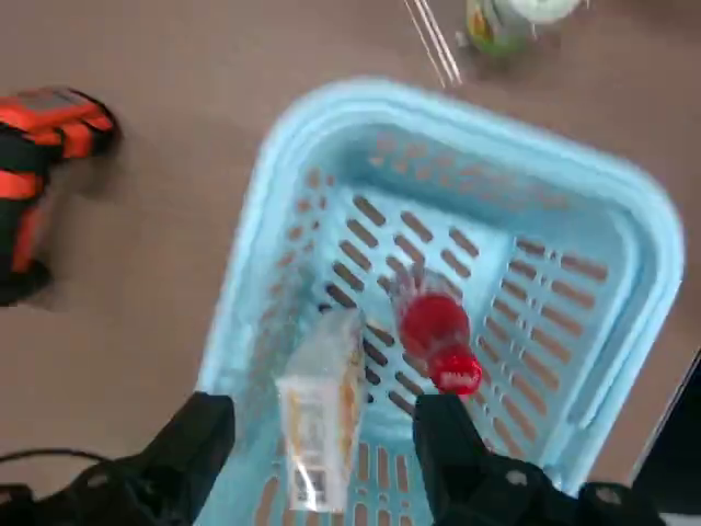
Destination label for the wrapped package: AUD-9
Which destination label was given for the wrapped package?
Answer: AUD-9
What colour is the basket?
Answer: Light blue
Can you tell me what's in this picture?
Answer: A robot gripper hovers over a slotted plastic basket holding a small bottle with a red label and a clear-wrapped package, with an orange and black tool lying off to the left.
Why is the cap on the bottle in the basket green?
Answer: The cap on that bottle is actually red.
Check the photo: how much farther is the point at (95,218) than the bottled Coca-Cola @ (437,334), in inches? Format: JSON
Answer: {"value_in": 5.8}
